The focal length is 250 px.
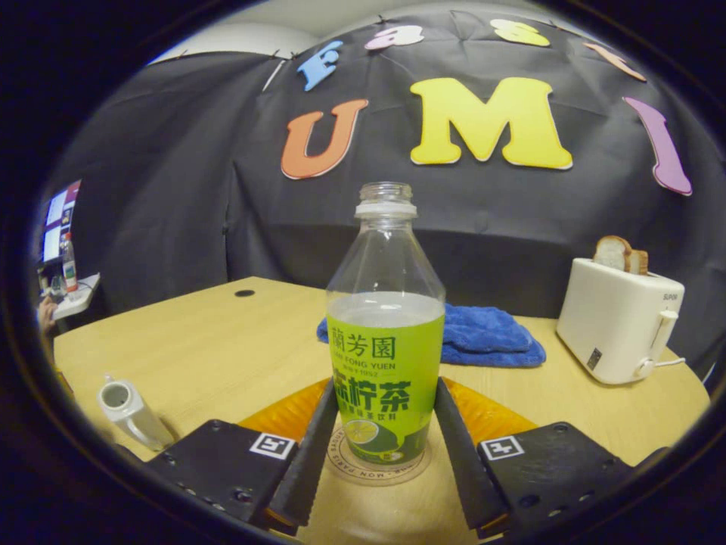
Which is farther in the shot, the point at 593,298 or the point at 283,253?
the point at 283,253

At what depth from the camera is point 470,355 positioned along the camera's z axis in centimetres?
28.7

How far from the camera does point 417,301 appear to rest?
4.12 inches

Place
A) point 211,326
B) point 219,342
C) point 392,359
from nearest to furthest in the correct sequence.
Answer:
point 392,359
point 219,342
point 211,326

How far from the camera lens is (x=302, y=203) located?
0.67 m

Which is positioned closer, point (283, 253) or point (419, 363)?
point (419, 363)

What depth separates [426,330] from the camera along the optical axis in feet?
0.34

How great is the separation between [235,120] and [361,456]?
1.34 metres

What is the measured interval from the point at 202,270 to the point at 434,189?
90.4cm

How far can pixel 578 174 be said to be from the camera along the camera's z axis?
29.1 cm

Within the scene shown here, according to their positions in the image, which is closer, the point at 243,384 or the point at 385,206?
the point at 385,206

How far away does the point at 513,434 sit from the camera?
0.195ft

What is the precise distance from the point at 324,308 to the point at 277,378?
0.868 ft

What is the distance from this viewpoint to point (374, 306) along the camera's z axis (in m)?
0.10

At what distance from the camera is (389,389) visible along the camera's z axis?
10.1 cm

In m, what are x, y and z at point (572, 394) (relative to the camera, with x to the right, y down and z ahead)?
(0.242, 0.166, 0.169)

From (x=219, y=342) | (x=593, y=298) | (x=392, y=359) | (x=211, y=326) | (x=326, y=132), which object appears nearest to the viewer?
(x=392, y=359)

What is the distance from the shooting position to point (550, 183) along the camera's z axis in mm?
333

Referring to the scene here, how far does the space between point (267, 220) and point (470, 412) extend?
0.81 metres

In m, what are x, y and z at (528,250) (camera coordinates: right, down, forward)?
(0.311, -0.049, 0.382)

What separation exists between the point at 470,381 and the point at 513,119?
57.6 centimetres

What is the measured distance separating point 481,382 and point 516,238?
31.1cm

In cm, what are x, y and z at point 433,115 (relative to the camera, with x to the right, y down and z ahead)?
(15.4, -43.3, 45.1)
